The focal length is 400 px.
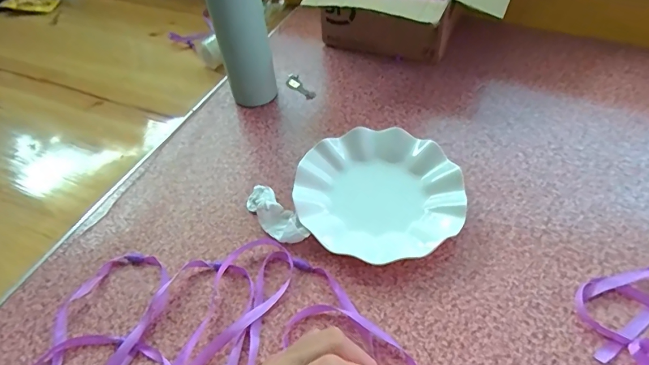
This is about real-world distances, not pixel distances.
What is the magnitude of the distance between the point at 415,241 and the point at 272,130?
9.81 inches

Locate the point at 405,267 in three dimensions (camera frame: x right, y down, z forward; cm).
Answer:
(8.2, 8.6, 40.8)

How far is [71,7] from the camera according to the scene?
858 mm

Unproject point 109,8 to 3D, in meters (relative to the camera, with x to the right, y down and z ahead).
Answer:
(-0.517, -0.417, 0.967)

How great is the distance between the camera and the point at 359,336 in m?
0.37

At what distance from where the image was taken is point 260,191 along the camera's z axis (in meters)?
0.47

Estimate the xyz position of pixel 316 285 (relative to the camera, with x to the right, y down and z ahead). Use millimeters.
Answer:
(-8, 102, 400)

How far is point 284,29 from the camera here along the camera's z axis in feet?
2.33

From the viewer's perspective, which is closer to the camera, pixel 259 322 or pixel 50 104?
pixel 259 322

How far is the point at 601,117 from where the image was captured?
529 millimetres

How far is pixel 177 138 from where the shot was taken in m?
0.55

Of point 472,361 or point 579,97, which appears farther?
point 579,97

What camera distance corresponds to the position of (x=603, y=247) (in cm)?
40.9

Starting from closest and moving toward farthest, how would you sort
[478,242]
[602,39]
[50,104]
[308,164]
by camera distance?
1. [478,242]
2. [308,164]
3. [602,39]
4. [50,104]

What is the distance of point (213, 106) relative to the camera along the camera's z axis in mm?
579

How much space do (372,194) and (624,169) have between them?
0.975 ft

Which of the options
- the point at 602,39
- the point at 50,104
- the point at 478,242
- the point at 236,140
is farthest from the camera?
the point at 50,104

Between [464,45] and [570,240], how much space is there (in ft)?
1.19

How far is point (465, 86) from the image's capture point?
582 mm

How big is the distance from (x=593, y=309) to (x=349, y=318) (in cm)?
22.4

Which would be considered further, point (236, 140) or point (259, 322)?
point (236, 140)

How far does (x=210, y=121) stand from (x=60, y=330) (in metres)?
0.30

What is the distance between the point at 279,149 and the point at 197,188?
0.372 feet
